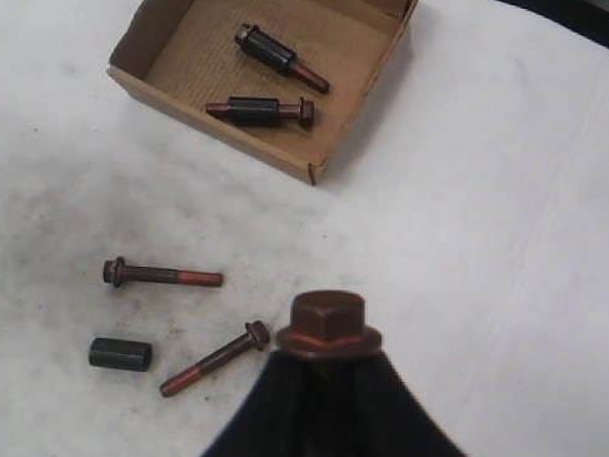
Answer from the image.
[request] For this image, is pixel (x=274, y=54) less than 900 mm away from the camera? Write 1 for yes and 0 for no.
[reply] 1
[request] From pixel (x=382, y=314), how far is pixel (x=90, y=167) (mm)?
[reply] 226
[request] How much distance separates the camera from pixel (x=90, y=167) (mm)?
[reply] 435
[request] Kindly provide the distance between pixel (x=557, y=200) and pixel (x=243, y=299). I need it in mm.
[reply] 220
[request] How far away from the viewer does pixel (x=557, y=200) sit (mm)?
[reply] 408
